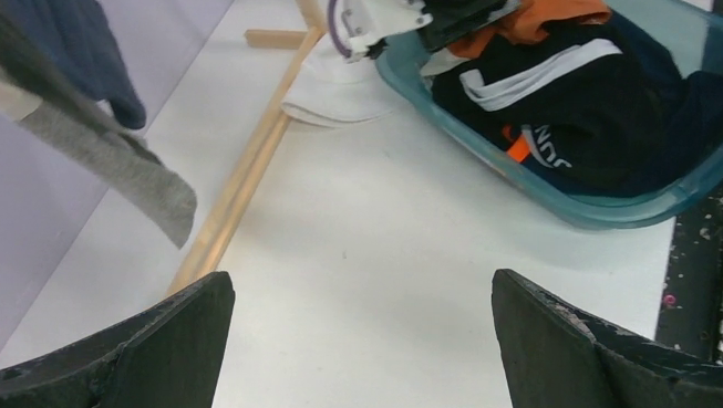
Q1. Can you tell how far the spot at column 307, row 366 is from the camera?
a. 737mm
b. 1130mm
c. 480mm
A1. c

Q2. Less than 300mm from the camera: is that where the spot at column 461, row 282 is?
a. Yes
b. No
A2. b

Q3. How do the spot at column 528, row 105 and the spot at column 478, row 179 compare, which is closer to the camera?
a. the spot at column 478, row 179
b. the spot at column 528, row 105
A3. b

Q4. Need depth of the spot at column 502, row 98 from the camera.
a. 217mm
b. 475mm
c. 1041mm
d. 2281mm
A4. b

Q5. Estimate the distance that separates the spot at column 478, row 179 and the spot at column 528, row 105.
a. 103mm
b. 416mm
c. 207mm
A5. a

Q6. Quick check: how far is the spot at column 307, row 366 from the spot at column 587, row 32?
a. 226mm
b. 420mm
A6. b

